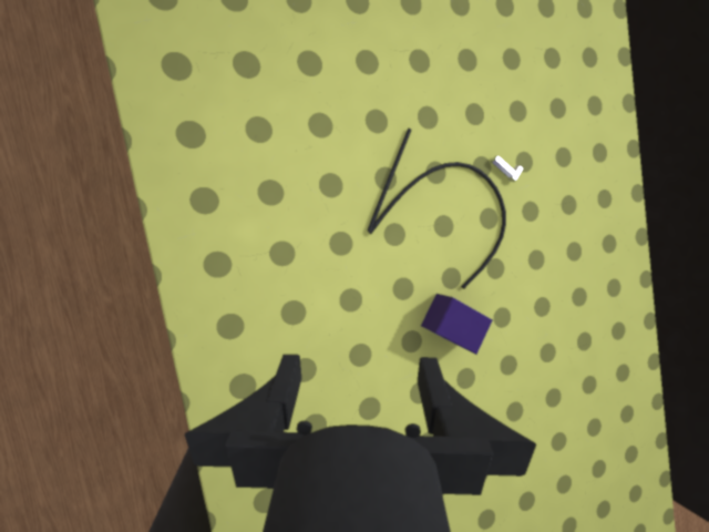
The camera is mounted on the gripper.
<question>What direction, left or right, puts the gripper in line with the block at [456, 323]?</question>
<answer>Right.</answer>
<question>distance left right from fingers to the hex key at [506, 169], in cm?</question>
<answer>15.3 cm right.</answer>
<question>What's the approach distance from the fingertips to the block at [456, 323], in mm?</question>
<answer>123 mm.</answer>
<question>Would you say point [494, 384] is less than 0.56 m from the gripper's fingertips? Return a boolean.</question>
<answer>True</answer>
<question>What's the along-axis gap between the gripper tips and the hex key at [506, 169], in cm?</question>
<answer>22.1 cm.</answer>
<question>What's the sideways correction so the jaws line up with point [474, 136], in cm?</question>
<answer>11.8 cm right.</answer>
